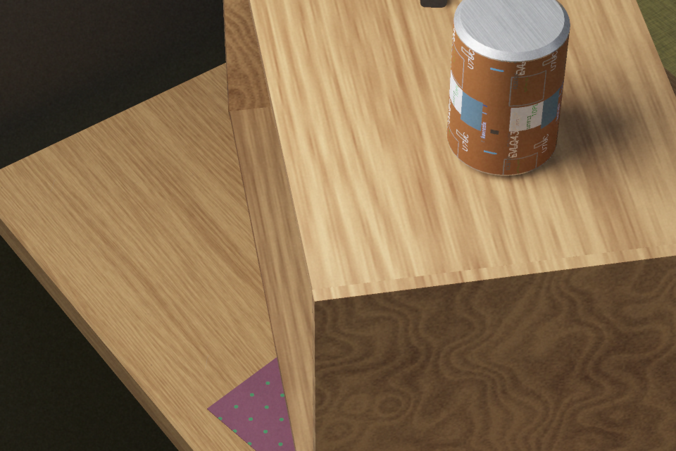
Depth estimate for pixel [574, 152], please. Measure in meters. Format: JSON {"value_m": 1.38}
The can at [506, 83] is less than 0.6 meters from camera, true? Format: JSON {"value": false}
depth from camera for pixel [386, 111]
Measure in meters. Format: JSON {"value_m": 1.41}
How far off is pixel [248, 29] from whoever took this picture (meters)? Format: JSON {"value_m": 1.75}
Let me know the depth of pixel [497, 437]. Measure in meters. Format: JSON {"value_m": 1.43}
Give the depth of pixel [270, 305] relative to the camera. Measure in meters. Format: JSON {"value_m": 1.66}
